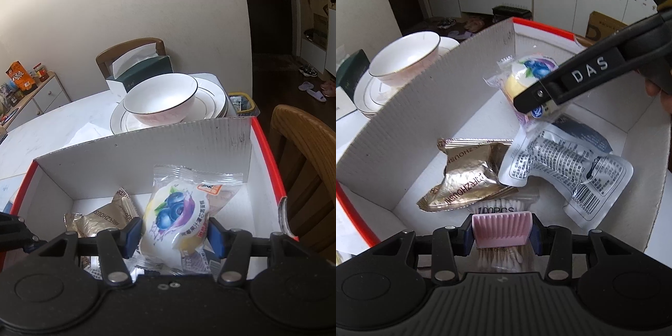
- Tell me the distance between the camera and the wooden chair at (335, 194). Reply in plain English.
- It's roughly 0.210m from the lens.
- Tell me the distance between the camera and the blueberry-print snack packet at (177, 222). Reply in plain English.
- It's roughly 0.117m from the lens.
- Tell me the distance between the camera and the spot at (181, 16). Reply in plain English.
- It's roughly 0.816m from the lens.
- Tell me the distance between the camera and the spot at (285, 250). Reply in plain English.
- It's roughly 0.073m from the lens.
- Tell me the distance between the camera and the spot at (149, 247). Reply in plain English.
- It's roughly 0.119m from the lens.
